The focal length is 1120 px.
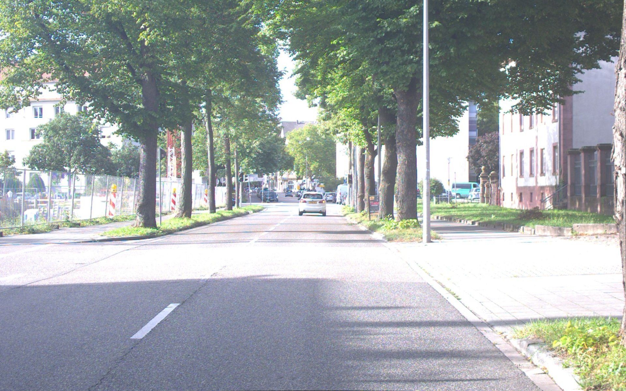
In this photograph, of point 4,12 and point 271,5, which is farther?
point 271,5

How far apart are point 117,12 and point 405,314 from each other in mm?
20074

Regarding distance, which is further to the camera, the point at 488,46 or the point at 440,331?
the point at 488,46

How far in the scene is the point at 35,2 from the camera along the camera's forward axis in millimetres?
36749

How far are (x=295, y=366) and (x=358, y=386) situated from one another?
0.88m

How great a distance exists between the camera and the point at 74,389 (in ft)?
26.4

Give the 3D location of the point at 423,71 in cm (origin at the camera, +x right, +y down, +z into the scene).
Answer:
(323, -341, 3203)

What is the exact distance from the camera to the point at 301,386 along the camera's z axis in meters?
8.14

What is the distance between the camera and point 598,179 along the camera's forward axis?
62.0 meters

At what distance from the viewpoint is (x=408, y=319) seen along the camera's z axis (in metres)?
11.9

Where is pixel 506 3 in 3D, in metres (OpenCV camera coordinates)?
(5.36, -5.11, 30.60)

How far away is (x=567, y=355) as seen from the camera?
873cm

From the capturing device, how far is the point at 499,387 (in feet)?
26.3

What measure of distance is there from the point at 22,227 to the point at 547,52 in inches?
662

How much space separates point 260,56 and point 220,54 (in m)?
4.86

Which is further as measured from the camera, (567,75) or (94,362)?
(567,75)

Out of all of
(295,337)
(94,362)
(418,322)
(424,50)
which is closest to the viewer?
(94,362)

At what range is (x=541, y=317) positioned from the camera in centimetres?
1197

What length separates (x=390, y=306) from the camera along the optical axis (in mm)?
12958

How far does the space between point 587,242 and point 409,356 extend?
15.2 m

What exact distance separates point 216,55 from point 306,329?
36.4 m

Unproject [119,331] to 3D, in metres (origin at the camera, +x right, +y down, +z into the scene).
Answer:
(-1.90, 1.38, 11.06)

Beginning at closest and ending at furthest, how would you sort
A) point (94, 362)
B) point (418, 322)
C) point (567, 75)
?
point (94, 362)
point (418, 322)
point (567, 75)
